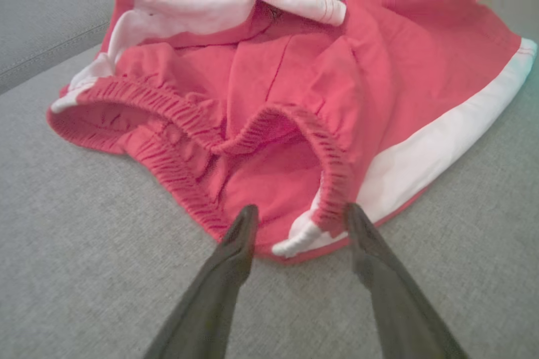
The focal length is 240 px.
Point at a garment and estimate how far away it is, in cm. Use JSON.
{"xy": [285, 112], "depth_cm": 10.5}
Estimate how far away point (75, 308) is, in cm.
10.2
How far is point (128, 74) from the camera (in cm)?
13.7
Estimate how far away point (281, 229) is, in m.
0.12
